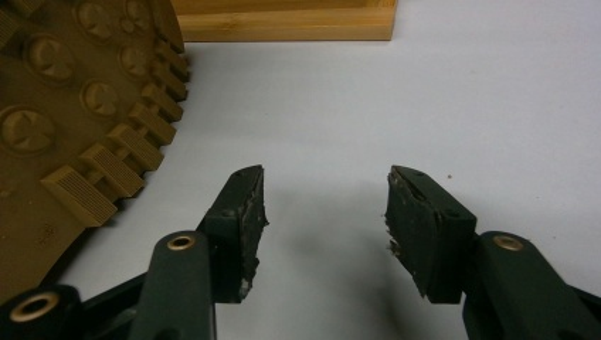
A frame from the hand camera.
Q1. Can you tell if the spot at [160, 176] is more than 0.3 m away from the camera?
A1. no

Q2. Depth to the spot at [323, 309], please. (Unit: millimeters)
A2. 108 mm

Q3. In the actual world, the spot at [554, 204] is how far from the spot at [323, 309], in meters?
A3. 0.093 m

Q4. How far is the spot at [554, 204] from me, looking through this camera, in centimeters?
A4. 11.2 cm

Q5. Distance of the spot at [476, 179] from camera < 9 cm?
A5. no

